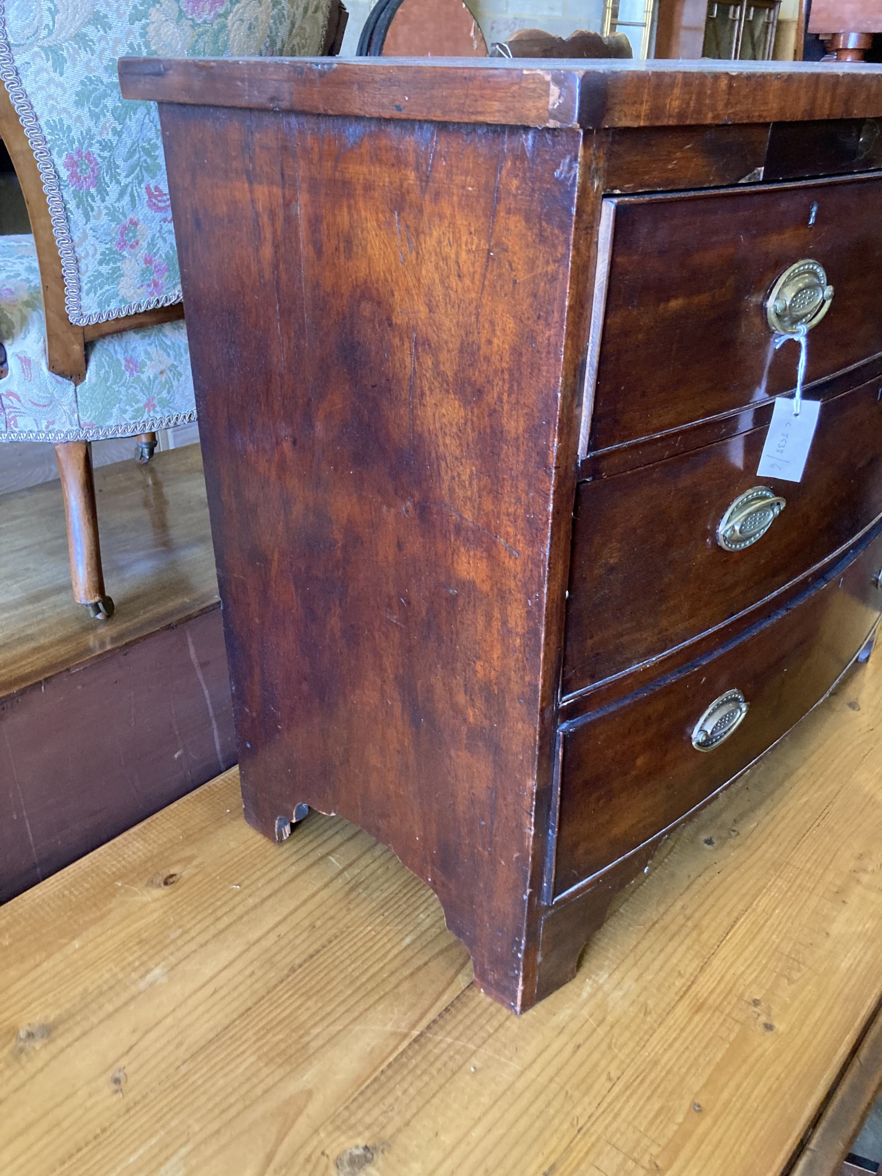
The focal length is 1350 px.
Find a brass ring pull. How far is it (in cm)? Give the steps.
Pixel: (799, 298)
Opposite edges: (778, 333), (820, 263)
Apparent size = sqrt((820 - 778)**2 + (333 - 263)**2) = 82 px
Real size ~ 6.0 cm
Distance = focal length * real size / apparent size = 1350 * 6.0 / 82 = 98.8 cm
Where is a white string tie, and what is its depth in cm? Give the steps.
Pixel: (802, 360)
Opposite edges: (799, 325), (799, 414)
Apparent size = 414 - 325 = 89 px
Real size ~ 6.7 cm
Distance = focal length * real size / apparent size = 1350 * 6.7 / 89 = 101.6 cm
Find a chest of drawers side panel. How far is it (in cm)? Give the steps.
Pixel: (381, 473)
Opposite edges: (346, 120), (487, 988)
Apparent size = sqrt((487 - 346)**2 + (988 - 120)**2) = 879 px
Real size ~ 67.5 cm
Distance = focal length * real size / apparent size = 1350 * 67.5 / 879 = 103.7 cm
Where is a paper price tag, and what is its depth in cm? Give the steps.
Pixel: (788, 440)
Opposite edges: (776, 476), (803, 400)
Apparent size = sqrt((803 - 776)**2 + (476 - 400)**2) = 81 px
Real size ~ 6.3 cm
Distance = focal length * real size / apparent size = 1350 * 6.3 / 81 = 105.0 cm
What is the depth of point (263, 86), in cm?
95.1
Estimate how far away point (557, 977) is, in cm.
117.0
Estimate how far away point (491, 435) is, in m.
0.938
